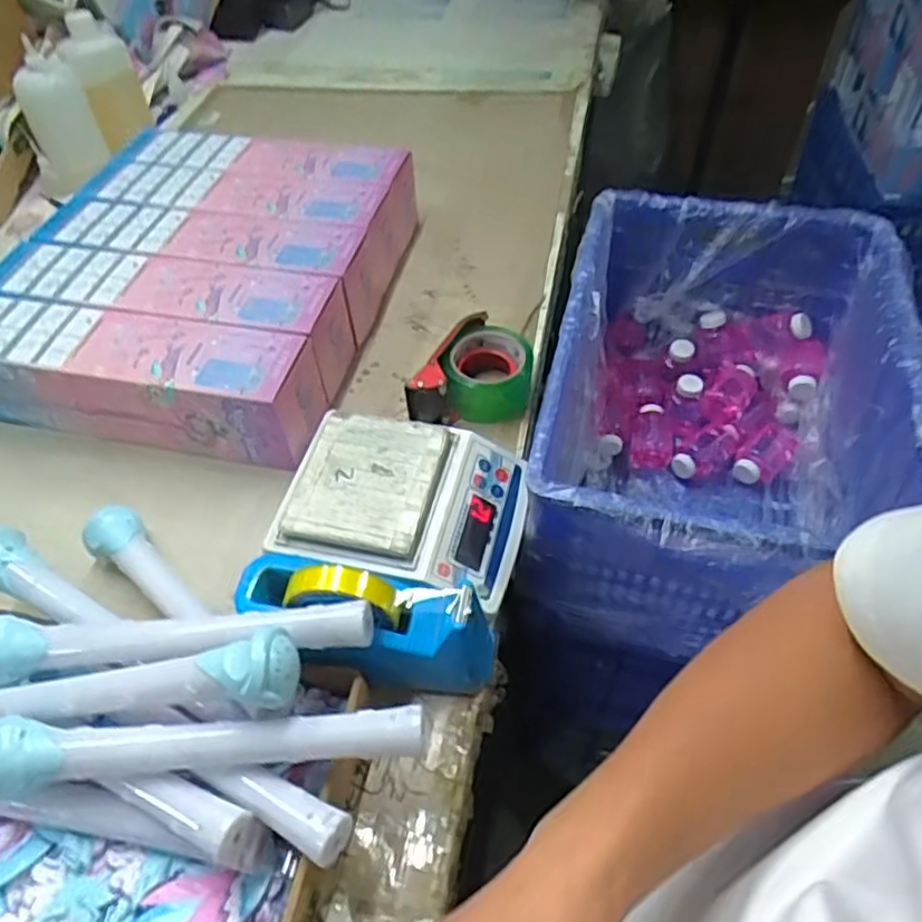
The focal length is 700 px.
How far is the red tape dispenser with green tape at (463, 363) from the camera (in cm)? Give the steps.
Edges: (405, 384), (532, 384)
Real span ≈ 14.1 cm
Span in the image = 532 - 405 = 127 px
Distance from the camera = focal length · real span / span in the image = 700 · 14.1 / 127 = 77.7 cm
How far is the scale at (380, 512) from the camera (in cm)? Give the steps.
Edges: (294, 473), (521, 538)
Real span ≈ 22.6 cm
Span in the image = √((521 - 294)² + (538 - 473)²) = 236 px
Distance from the camera = focal length · real span / span in the image = 700 · 22.6 / 236 = 67.0 cm
